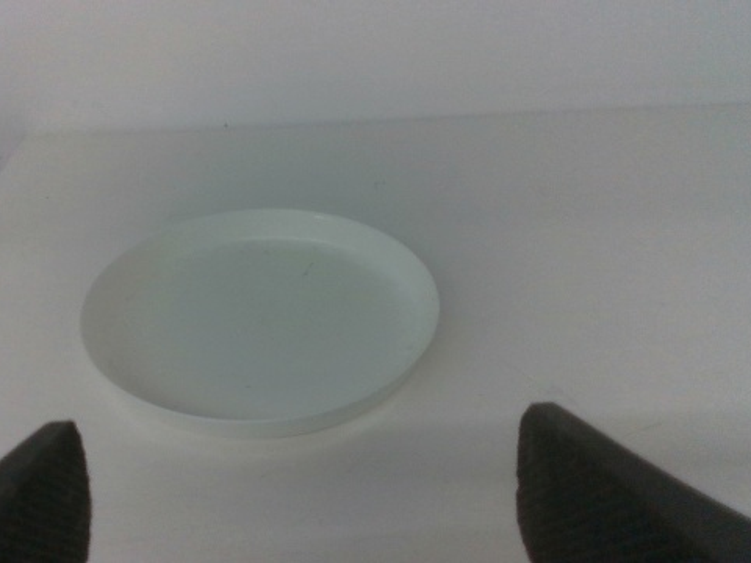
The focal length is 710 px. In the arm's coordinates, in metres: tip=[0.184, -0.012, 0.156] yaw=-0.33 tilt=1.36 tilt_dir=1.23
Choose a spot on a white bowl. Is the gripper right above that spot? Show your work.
White bowl: pixel (260, 318)
Where the gripper would land: below the picture
Gap right in the picture ≈ -0.015 m
Gap up in the picture ≈ 0.232 m
Picture right, in the arm's axes = (cos(yaw), sin(yaw)) = (cos(-0.33), sin(-0.33)) = (0.946, -0.324)
Picture up, in the arm's axes = (-sin(yaw), cos(yaw)) = (0.324, 0.946)
Move = gap right · picture right + gap up · picture up = -0.015 · (0.946, -0.324) + 0.232 · (0.324, 0.946) = (0.061, 0.224) m
Target = tip + move = (0.184, -0.012) + (0.061, 0.224) = (0.245, 0.212) m
Distance to move = √(0.061² + 0.224²) = 0.232 m
Lined up (within 0.02 m)? 0.232 ≥ 0.02, so no
